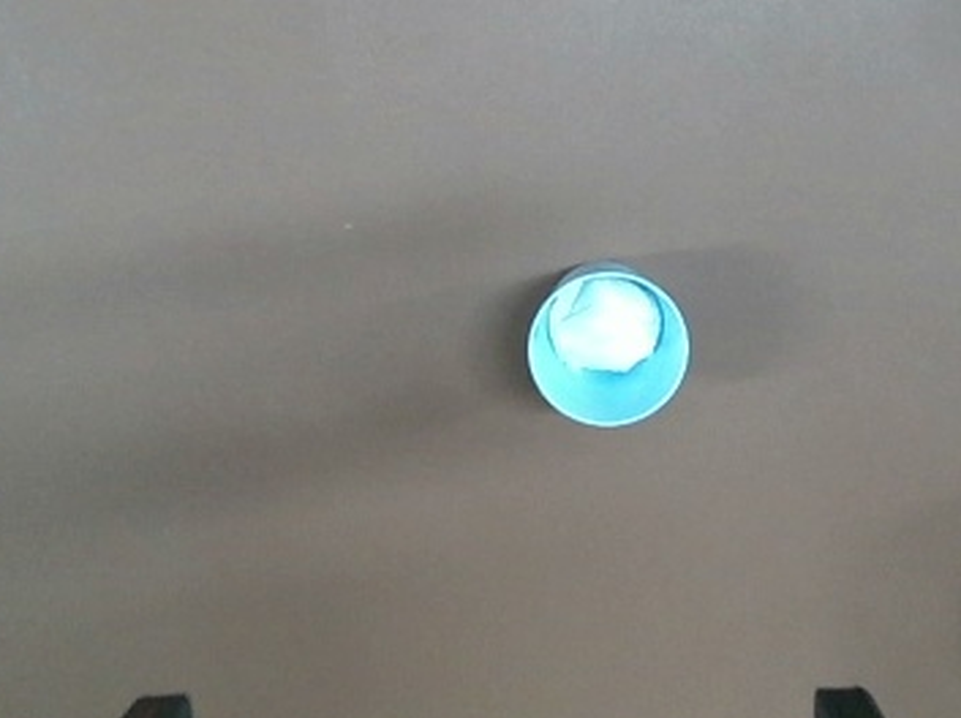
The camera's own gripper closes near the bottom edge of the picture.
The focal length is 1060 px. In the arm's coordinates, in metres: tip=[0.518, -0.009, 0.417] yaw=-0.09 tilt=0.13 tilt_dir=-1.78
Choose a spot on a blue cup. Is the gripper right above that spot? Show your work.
Blue cup: at (600, 392)
Spot straight below the gripper: (561, 246)
Error right in the image ≈ 0.020 m
Error up in the image ≈ -0.069 m
Image right, in the arm's axes = (cos(yaw), sin(yaw)) = (cos(-0.09), sin(-0.09)) = (0.996, -0.090)
Image up, in the arm's axes = (-sin(yaw), cos(yaw)) = (0.090, 0.996)
Move = error right · image right + error up · image up = 0.020 · (0.996, -0.090) + (-0.069) · (0.090, 0.996) = (0.014, -0.071) m
New position = tip + move = (0.518, -0.009) + (0.014, -0.071) = (0.532, -0.080) m
Distance to move = √(0.014² + (-0.071)²) = 0.072 m
Lined up (within 0.02 m)? 0.072 ≥ 0.02, so no
